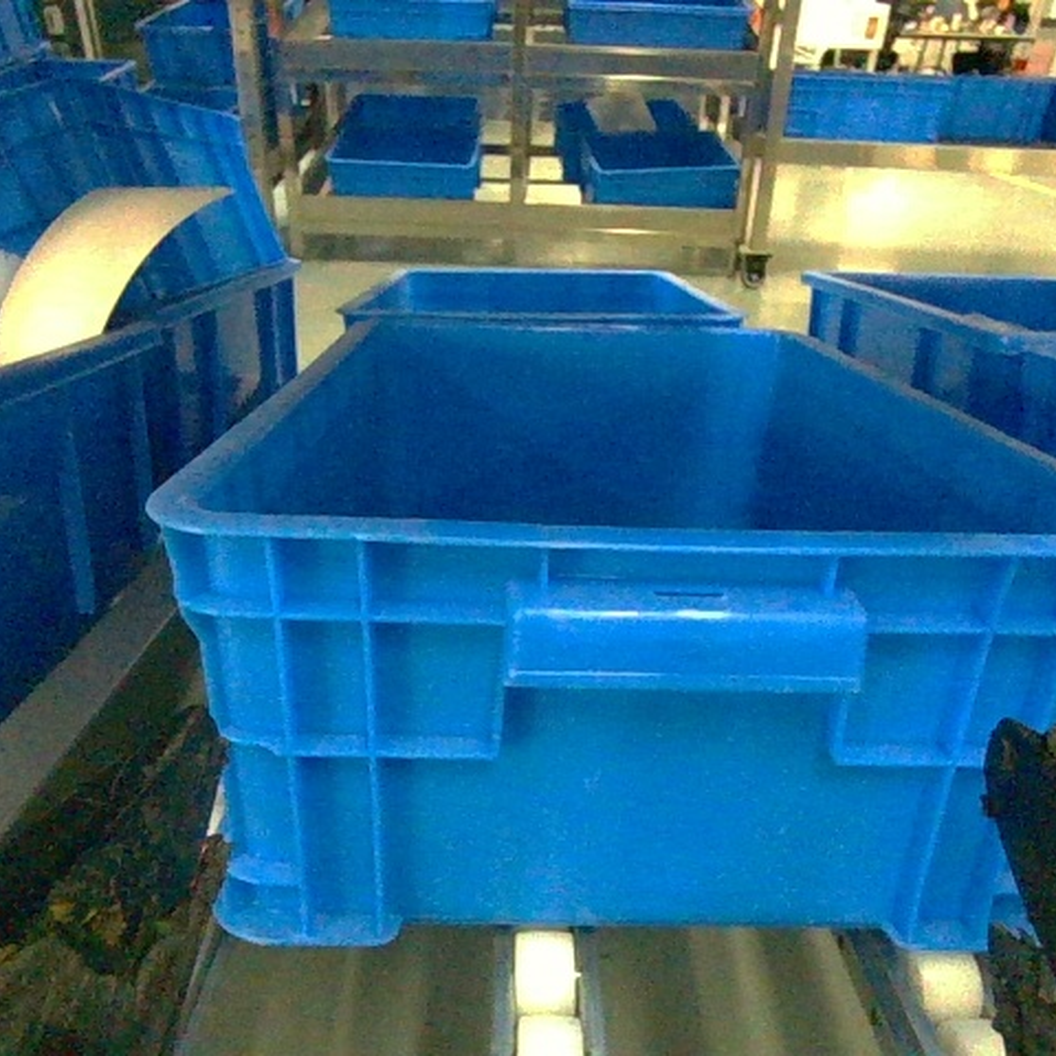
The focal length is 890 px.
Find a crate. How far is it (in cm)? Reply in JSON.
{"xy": [480, 295], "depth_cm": 104.0}
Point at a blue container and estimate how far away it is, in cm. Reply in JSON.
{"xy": [592, 628], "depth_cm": 24.8}
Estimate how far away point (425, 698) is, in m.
0.274
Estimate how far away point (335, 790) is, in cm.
28.8
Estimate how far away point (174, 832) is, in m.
0.087
